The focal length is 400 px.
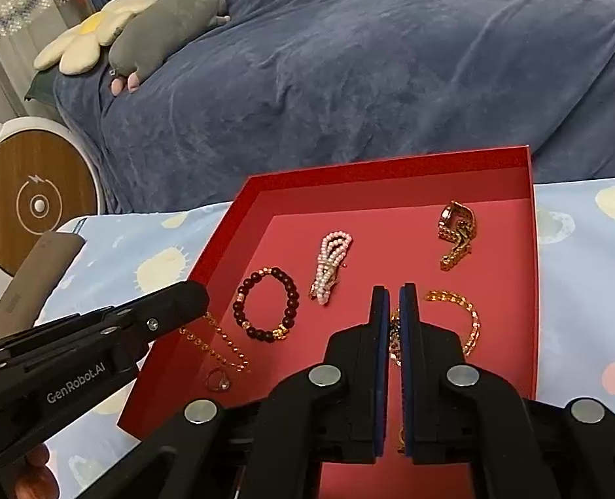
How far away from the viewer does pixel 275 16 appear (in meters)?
0.942

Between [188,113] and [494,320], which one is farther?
[188,113]

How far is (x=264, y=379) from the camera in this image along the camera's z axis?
26.9 centimetres

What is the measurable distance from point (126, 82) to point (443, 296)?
117.9 centimetres

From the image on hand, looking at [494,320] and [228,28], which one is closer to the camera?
[494,320]

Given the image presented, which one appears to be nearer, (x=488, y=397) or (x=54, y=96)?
(x=488, y=397)

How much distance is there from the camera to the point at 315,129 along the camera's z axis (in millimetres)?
787

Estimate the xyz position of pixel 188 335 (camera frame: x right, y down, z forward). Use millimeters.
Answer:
(-90, 64, 287)

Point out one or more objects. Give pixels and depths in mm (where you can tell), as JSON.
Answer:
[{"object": "red tray", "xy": [394, 167], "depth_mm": 289}, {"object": "ring", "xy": [218, 380]}, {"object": "gold chain", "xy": [218, 347]}]

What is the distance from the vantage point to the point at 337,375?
8.4 cm

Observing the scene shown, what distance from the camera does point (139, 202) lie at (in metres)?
1.205

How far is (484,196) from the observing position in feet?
0.900

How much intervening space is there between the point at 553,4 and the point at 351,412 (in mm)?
700

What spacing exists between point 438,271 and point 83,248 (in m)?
0.490

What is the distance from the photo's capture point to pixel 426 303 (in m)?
0.251

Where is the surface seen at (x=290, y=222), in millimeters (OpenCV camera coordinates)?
(-16, -25, 365)

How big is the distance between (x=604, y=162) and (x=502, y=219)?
18.80 inches

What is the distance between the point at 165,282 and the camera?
385 millimetres
